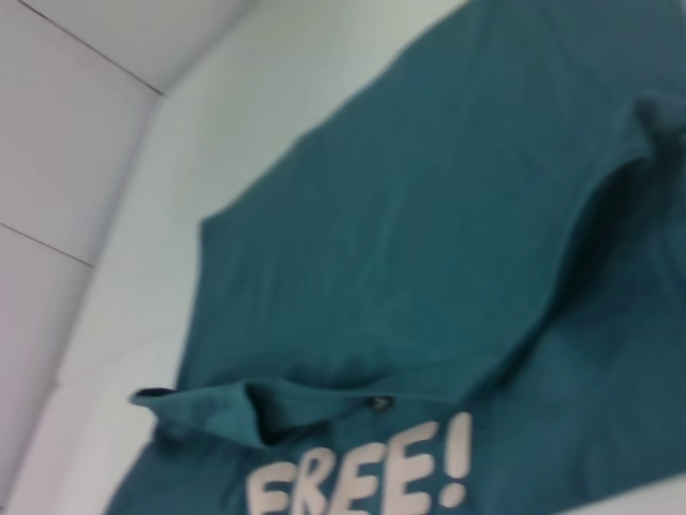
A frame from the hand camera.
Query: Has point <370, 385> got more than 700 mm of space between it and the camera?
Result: no
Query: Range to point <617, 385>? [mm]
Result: 299 mm
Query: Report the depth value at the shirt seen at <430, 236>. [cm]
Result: 45.5 cm
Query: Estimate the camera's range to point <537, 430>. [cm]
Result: 32.1 cm
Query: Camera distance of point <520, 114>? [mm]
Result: 442 mm
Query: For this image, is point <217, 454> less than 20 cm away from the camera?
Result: no
